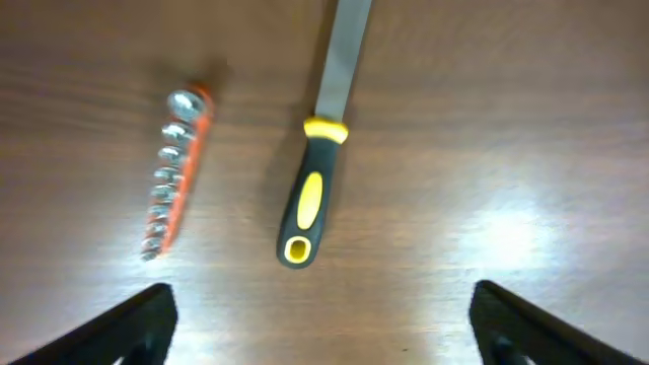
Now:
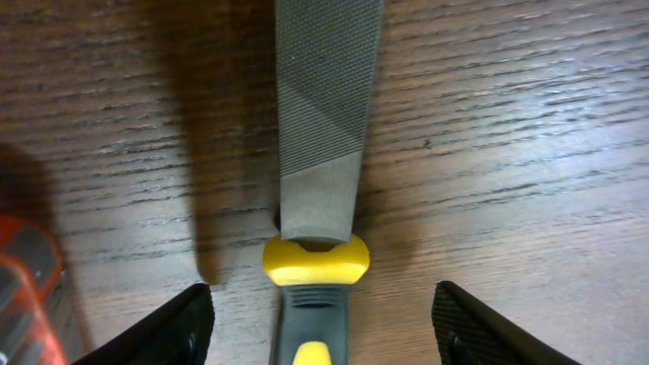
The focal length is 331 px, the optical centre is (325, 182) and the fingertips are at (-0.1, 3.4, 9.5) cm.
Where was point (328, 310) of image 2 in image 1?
[326, 154]
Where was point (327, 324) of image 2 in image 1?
[324, 162]
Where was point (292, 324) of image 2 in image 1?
[312, 159]
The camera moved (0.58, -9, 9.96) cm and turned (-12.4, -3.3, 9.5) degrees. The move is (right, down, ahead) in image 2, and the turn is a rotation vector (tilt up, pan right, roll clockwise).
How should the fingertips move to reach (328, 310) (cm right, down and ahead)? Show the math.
In image 1: (326, 154)
Lens distortion: small
Without the rotation = (326, 154) rotated by (12.4, 3.3, -9.5) degrees = (335, 78)
Disparity in y = 78 − 310 = -232 px
Pixels from centre = 78 − 182 = -104 px
Depth = (focal length × move down − pixels from centre × move ahead) / disparity = (331 × (-9) − (-104) × 9.96) / (-232) = (-2979 − (-1035.84)) / (-232) = -1943.16 / (-232) = 8.4 cm
Right of the camera = (x − centre x) × depth / focal length = (328 − 325) × 8.4 / 331 = 0.1 cm
Down from the camera = (y − centre y) × depth / focal length = (310 − 182) × 8.4 / 331 = 3.2 cm
Offset = (right, down, depth) − fingertips = (0.1, 3.2, 8.4) − (-0.1, 3.4, 9.5) = (0.2, -0.2, -1.1) cm
Is that point where the fingertips would close? yes
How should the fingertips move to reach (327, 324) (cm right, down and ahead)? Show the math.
In image 1: (324, 162)
Lens distortion: small
Without the rotation = (324, 162) rotated by (12.4, 3.3, -9.5) degrees = (334, 87)
Disparity in y = 87 − 324 = -237 px
Pixels from centre = 87 − 182 = -95 px
Depth = (focal length × move down − pixels from centre × move ahead) / disparity = (331 × (-9) − (-95) × 9.96) / (-237) = (-2979 − (-946.2)) / (-237) = -2032.8 / (-237) = 8.6 cm
Right of the camera = (x − centre x) × depth / focal length = (327 − 325) × 8.6 / 331 = 0.1 cm
Down from the camera = (y − centre y) × depth / focal length = (324 − 182) × 8.6 / 331 = 3.7 cm
Offset = (right, down, depth) − fingertips = (0.1, 3.7, 8.6) − (-0.1, 3.4, 9.5) = (0.2, 0.3, -0.9) cm
Is that point where the fingertips would close? yes
